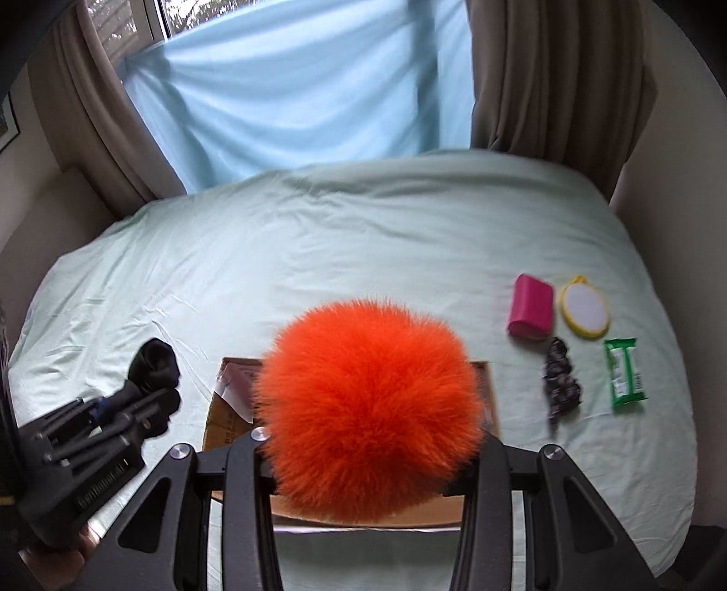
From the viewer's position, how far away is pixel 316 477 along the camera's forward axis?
0.197ft

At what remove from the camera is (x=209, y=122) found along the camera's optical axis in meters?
0.760

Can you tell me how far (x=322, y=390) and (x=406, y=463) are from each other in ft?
0.094

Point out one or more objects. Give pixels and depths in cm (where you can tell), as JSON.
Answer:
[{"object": "green packet", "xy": [625, 371]}, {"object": "pale green bed sheet", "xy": [363, 237], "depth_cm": 53.6}, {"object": "pink block", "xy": [531, 307], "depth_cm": 35.9}, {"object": "dark patterned scrunchie", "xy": [561, 387], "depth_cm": 29.4}, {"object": "black cloth", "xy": [151, 368], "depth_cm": 14.1}, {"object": "fluffy orange pom-pom", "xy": [370, 409], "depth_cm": 6.6}]

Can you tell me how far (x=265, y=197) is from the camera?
68.1 cm

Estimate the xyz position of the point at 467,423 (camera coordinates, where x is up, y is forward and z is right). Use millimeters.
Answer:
(-31, 68, 28)

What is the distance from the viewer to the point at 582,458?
0.255m

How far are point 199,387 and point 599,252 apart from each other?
0.825 m

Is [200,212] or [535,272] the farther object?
[200,212]

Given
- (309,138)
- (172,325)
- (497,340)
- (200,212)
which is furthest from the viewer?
(309,138)

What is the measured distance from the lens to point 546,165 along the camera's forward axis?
21.86 inches

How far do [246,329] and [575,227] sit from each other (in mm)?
713

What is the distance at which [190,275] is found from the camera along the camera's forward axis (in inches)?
22.11

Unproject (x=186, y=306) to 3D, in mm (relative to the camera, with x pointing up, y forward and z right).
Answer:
(7, 509, -379)

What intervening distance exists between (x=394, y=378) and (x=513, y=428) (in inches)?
13.12

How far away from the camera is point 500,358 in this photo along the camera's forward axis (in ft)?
1.194

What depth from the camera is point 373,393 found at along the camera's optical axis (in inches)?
2.67
